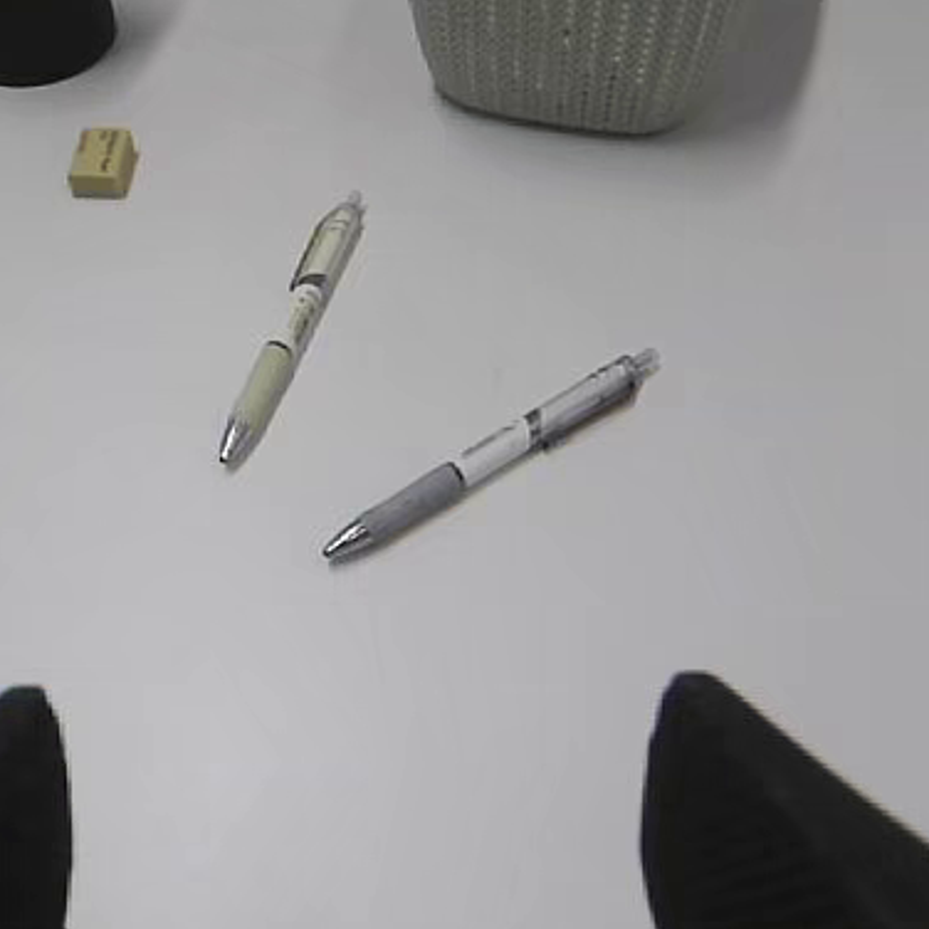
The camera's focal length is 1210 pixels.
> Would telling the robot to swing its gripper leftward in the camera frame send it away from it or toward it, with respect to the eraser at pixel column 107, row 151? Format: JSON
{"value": "toward it"}
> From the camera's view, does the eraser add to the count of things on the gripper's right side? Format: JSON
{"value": "no"}
